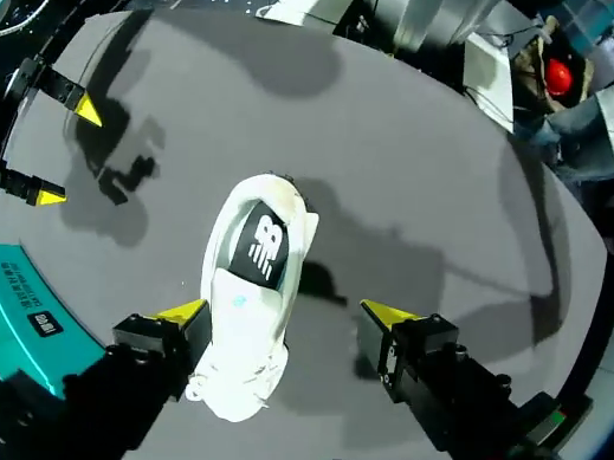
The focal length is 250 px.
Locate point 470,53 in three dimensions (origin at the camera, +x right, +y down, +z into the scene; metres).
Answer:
(0.554, -0.562, 0.537)

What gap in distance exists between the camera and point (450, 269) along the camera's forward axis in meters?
0.291

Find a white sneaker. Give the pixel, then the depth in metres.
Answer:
[246,338], 0.188 metres

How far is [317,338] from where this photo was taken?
0.939 feet

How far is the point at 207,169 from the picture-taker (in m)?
0.292

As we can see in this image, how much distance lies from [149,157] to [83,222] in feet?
0.552

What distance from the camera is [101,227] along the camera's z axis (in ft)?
0.936

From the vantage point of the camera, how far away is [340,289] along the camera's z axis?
0.289 m

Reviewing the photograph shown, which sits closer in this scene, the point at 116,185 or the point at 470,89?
the point at 116,185

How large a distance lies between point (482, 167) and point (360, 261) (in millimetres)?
234

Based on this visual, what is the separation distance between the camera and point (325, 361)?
0.935 feet

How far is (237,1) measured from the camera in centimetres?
113.6

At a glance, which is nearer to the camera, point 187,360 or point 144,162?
point 187,360

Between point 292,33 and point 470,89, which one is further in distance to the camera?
point 470,89

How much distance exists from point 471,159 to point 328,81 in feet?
0.768

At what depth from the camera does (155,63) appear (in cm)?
29.6

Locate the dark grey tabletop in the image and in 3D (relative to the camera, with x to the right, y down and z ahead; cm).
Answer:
[434, 189], at (16.7, -5.0, 29.5)

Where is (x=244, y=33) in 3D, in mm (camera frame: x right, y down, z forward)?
(-97, -312, 300)

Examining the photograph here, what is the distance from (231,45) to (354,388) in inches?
20.90
